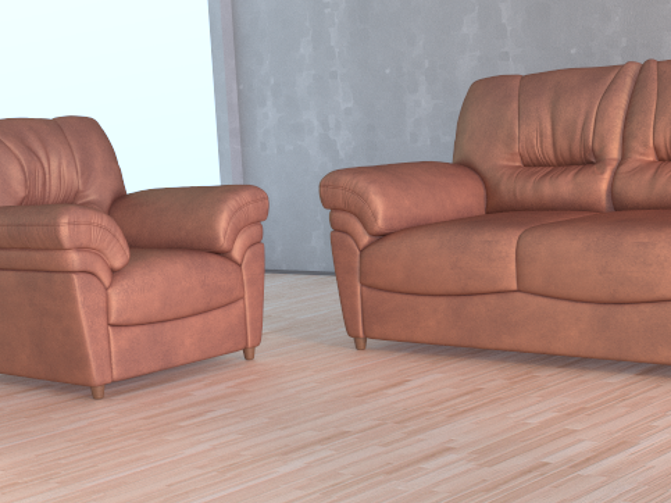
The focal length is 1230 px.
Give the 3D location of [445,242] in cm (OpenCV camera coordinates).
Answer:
(36, -3, 414)

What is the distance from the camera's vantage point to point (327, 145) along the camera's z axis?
22.0 feet

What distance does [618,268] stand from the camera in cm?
373

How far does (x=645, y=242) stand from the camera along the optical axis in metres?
3.69

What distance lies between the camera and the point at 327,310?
5.49 meters

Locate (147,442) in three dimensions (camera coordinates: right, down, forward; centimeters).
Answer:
(-50, 51, 327)

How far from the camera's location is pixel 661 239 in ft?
12.0

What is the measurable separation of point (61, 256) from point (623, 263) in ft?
5.53

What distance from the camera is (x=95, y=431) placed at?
342 centimetres

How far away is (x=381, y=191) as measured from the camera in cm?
435

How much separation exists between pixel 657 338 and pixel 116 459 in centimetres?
163

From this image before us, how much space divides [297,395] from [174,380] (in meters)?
0.54

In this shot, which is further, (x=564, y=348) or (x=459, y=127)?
(x=459, y=127)

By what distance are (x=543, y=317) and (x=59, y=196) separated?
5.96 feet

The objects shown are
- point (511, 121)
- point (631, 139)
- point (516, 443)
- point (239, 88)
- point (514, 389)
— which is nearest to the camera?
point (516, 443)

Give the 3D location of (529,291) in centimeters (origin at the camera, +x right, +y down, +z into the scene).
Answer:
(61, 13, 396)

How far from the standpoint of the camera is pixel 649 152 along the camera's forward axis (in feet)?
14.4

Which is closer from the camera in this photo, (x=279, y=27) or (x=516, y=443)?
(x=516, y=443)

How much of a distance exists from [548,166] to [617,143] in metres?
0.32

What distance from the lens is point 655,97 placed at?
174 inches

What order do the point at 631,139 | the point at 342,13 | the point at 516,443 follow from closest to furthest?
the point at 516,443 < the point at 631,139 < the point at 342,13

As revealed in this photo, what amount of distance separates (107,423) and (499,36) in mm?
3201

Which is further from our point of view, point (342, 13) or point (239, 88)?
point (239, 88)
